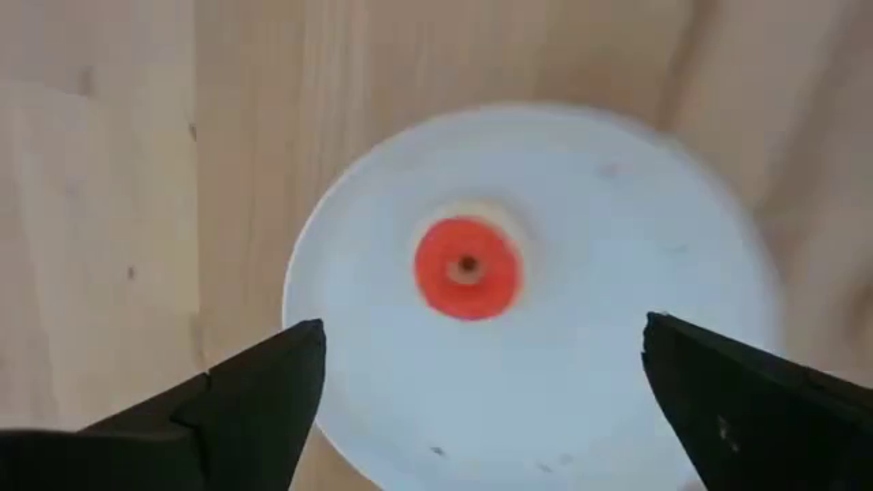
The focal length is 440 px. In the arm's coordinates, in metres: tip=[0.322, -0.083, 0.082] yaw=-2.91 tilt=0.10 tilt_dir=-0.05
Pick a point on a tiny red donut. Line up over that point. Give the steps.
Tiny red donut: pixel (465, 268)
Where the gripper would land: (483, 250)
Error right in the picture ≈ -0.006 m
Error up in the picture ≈ -0.008 m
Picture right, in the arm's axes = (cos(yaw), sin(yaw)) = (cos(-2.91), sin(-2.91)) = (-0.973, -0.230)
Picture up, in the arm's axes = (-sin(yaw), cos(yaw)) = (0.230, -0.973)
Move = error right × picture right + error up × picture up = -0.006 × (-0.973, -0.230) + (-0.008) × (0.230, -0.973) = (0.004, 0.009) m
Goal = tip + move = (0.322, -0.083) + (0.004, 0.009) = (0.326, -0.074) m
Length of the move = √(0.004² + 0.009²) = 0.010 m
Already lined up (within 0.02 m)? 0.010 < 0.02, so yes
